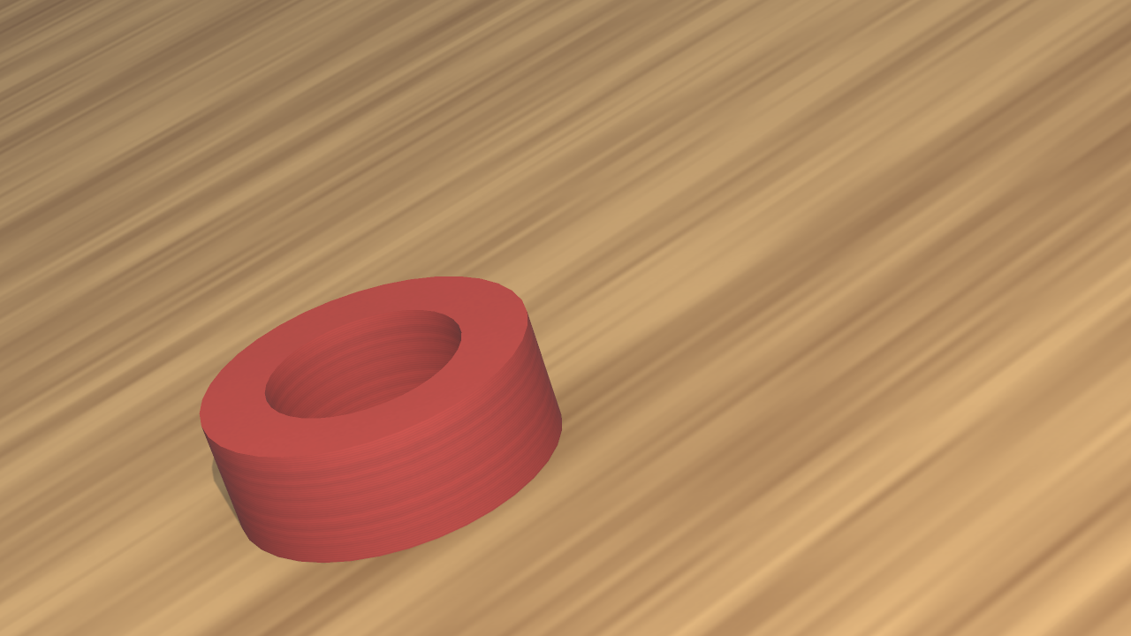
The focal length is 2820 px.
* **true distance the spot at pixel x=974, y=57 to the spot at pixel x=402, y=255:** 11.2 centimetres
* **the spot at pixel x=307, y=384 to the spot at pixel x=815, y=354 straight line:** 8.1 centimetres
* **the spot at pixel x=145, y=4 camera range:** 69.5 centimetres
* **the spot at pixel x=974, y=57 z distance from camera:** 52.1 centimetres
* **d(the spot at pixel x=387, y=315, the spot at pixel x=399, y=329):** 0.3 centimetres
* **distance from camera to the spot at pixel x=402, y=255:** 51.6 centimetres
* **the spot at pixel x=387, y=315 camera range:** 45.1 centimetres
